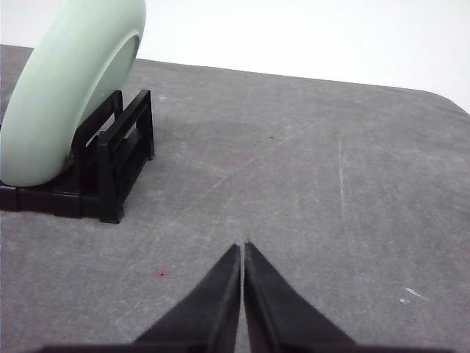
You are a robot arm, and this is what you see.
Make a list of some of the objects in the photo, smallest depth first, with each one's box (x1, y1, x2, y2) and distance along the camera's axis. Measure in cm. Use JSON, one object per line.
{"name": "light green plate", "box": [0, 0, 145, 186], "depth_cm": 20.8}
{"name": "black rack", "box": [0, 90, 155, 224], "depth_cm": 25.5}

